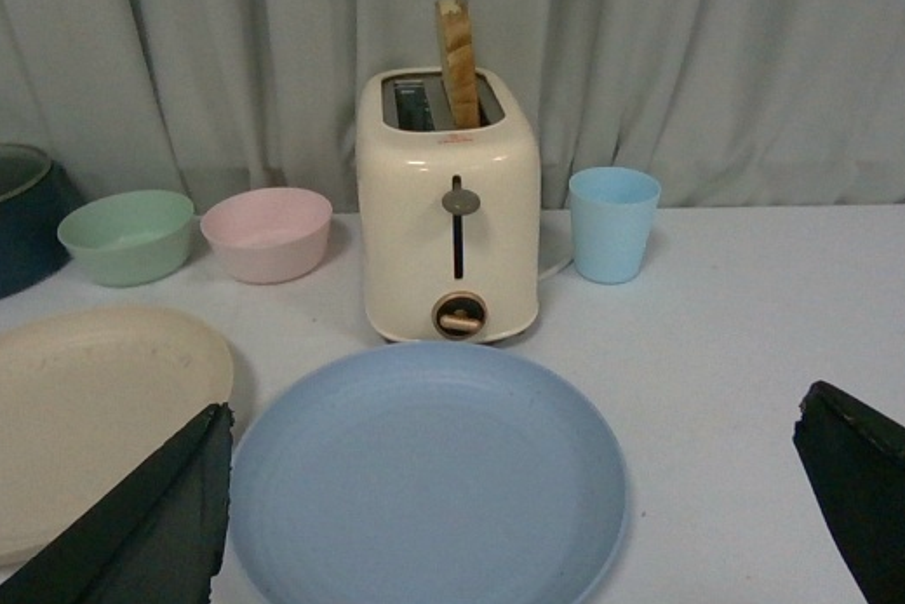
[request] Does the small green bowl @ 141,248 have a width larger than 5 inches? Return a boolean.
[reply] False
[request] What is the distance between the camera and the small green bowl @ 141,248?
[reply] About 23.6 inches
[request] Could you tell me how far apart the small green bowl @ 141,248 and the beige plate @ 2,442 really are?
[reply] About 7.8 inches
